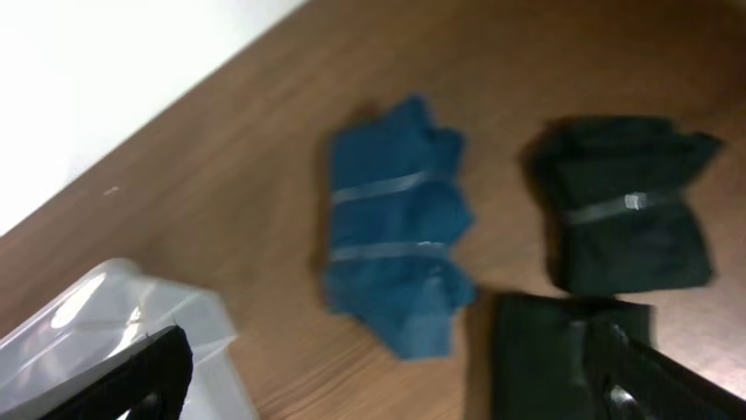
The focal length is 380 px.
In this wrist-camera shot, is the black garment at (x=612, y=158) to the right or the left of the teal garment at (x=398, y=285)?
Right
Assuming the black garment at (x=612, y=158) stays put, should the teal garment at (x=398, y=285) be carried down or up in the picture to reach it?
Up
